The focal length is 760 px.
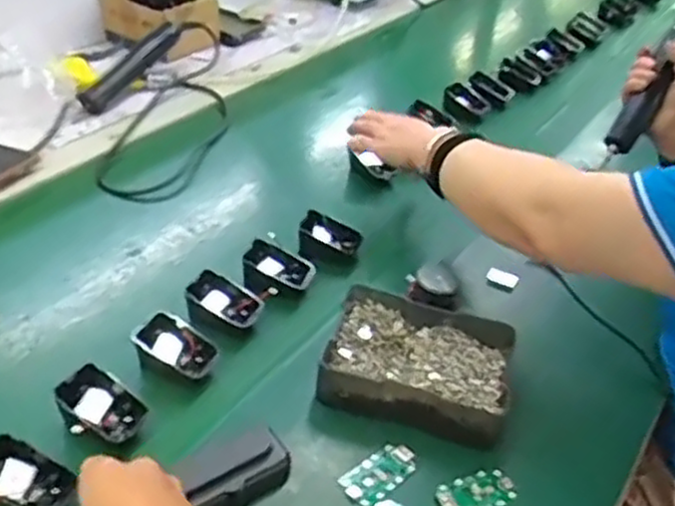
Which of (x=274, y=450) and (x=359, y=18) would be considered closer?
(x=274, y=450)

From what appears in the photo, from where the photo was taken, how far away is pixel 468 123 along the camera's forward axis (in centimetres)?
121.0

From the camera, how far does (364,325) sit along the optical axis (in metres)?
0.704

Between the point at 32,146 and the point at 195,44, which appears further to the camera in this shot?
the point at 195,44

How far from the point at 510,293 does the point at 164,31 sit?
648mm

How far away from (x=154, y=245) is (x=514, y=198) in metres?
0.384

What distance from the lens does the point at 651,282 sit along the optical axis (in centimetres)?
64.6

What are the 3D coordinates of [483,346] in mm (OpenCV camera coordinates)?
(136, 87, 709)

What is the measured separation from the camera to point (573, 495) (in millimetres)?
630

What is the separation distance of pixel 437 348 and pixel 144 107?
61.9 centimetres

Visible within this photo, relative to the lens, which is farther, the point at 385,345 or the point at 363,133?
the point at 363,133

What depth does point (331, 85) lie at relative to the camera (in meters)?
1.441

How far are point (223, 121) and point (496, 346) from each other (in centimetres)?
59.7

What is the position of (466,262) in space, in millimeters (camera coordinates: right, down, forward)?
(146, 11, 857)

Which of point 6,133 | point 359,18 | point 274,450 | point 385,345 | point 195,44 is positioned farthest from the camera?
point 359,18

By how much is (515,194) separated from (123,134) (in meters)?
0.573

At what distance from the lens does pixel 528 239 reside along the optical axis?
69.5cm

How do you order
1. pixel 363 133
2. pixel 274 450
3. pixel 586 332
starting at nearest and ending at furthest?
pixel 274 450, pixel 586 332, pixel 363 133

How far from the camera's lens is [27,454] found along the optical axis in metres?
0.556

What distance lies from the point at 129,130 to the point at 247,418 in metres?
0.535

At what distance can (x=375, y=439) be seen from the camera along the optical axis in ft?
2.134

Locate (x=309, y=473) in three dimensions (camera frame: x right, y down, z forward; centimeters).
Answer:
(-2.2, 17.2, 59.6)

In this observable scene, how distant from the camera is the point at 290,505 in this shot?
0.588 metres
